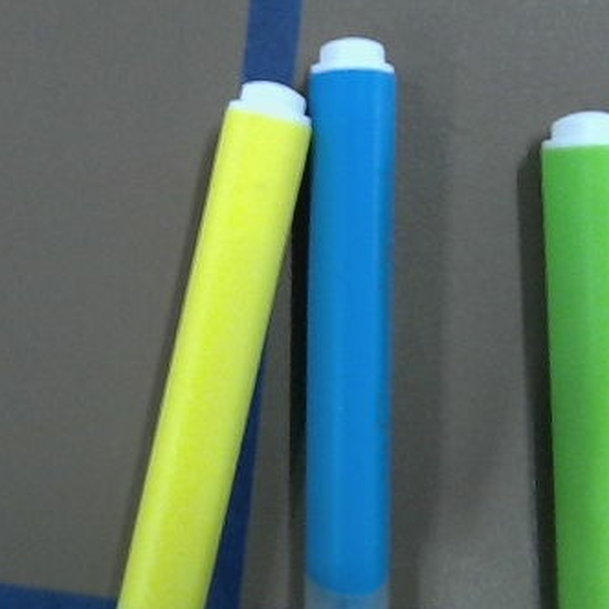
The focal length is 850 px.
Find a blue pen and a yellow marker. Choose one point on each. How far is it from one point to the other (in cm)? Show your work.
Blue pen: pixel (353, 77), depth ≈ 14.3 cm
Yellow marker: pixel (259, 166), depth ≈ 14.3 cm
Offset across the image ≈ 2.2 cm
Depth offset = 14.3 − 14.3 = 0.0 cm
Distance = √(offset across the image² + depth offset²) = √(2.2² + 0.0²) = 2.2 cm
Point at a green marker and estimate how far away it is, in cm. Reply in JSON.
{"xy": [584, 155], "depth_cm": 14.2}
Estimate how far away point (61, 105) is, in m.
0.16
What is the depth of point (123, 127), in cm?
15.7
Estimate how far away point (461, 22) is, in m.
0.16
